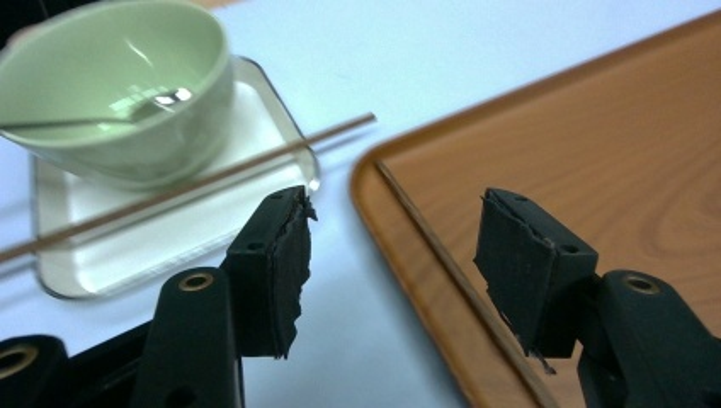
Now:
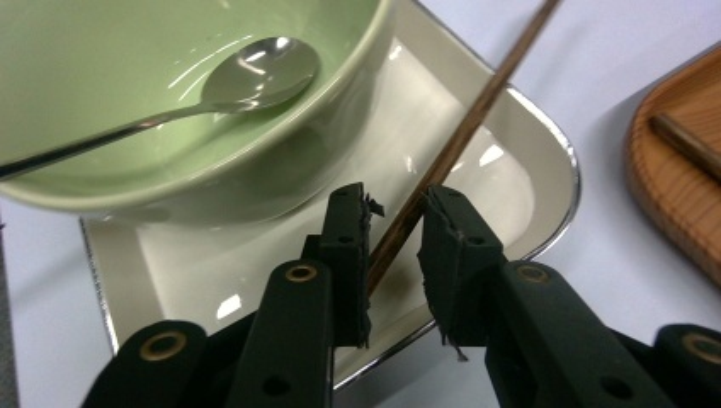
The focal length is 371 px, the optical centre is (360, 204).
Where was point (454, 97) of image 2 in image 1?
[284, 140]
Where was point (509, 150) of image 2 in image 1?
[302, 170]
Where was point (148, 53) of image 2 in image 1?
[103, 87]
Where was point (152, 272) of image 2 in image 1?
[72, 215]
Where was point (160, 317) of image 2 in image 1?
[70, 240]
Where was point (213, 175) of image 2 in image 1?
[109, 140]
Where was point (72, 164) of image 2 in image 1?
[40, 135]
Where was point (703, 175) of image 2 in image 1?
[391, 193]
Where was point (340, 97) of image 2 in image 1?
[178, 118]
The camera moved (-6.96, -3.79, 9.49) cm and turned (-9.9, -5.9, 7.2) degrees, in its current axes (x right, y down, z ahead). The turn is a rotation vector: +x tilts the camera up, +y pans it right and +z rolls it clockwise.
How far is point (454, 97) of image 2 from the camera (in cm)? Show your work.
Same point in image 1: (284, 140)
Lens distortion: small
With the camera's turn undone = (284, 140) rotated by (9.9, 5.9, -7.2) degrees = (309, 81)
Parallax in x = 309 - 454 = -145 px
Pixels from centre = 309 - 360 = -51 px
Depth = (focal length × move right - pixels from centre × move ahead) / parallax = (371 × (-6.96) - (-51) × 9.49) / (-145) = (-2582.16 - (-483.99)) / (-145) = -2098.17 / (-145) = 14.5 cm
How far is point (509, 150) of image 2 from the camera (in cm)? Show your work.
Same point in image 1: (302, 170)
Lens distortion: small
With the camera's turn undone = (302, 170) rotated by (9.9, 5.9, -7.2) degrees = (332, 110)
Parallax in x = 332 - 509 = -177 px
Pixels from centre = 332 - 360 = -28 px
Depth = (focal length × move right - pixels from centre × move ahead) / parallax = (371 × (-6.96) - (-28) × 9.49) / (-177) = (-2582.16 - (-265.72)) / (-177) = -2316.44 / (-177) = 13.1 cm
